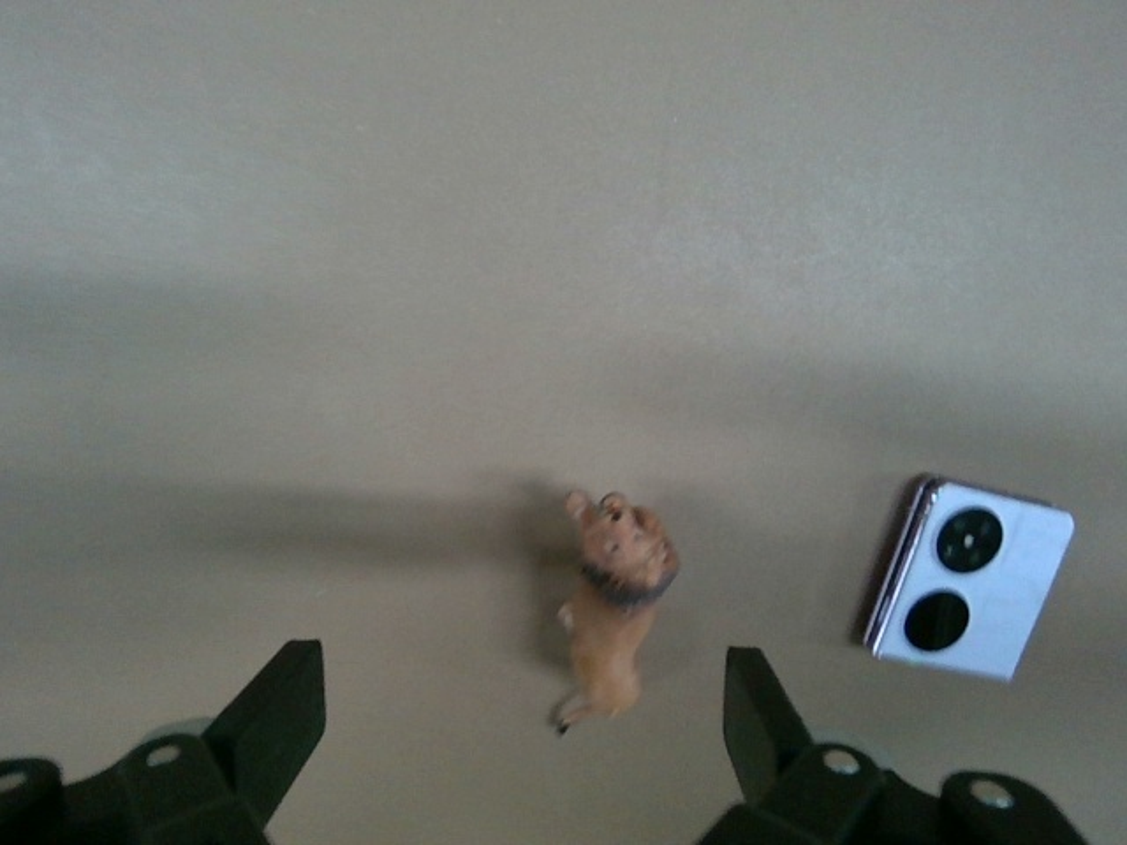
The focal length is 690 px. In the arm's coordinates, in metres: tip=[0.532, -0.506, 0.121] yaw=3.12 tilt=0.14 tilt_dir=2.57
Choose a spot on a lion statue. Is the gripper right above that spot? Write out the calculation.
Lion statue: at (617, 617)
Going straight down, the gripper lands at: (508, 531)
Offset right in the picture ≈ 0.035 m
Offset up in the picture ≈ -0.016 m
Picture right, in the arm's axes = (cos(yaw), sin(yaw)) = (cos(3.12), sin(3.12)) = (-1.000, 0.022)
Picture up, in the arm's axes = (-sin(yaw), cos(yaw)) = (-0.022, -1.000)
Move = offset right × picture right + offset up × picture up = 0.035 × (-1.000, 0.022) + (-0.016) × (-0.022, -1.000) = (-0.035, 0.017) m
New position = tip + move = (0.532, -0.506) + (-0.035, 0.017) = (0.497, -0.489) m
Length of the move = √((-0.035)² + 0.017²) = 0.039 m
Lined up (within 0.02 m)? 0.039 ≥ 0.02, so no
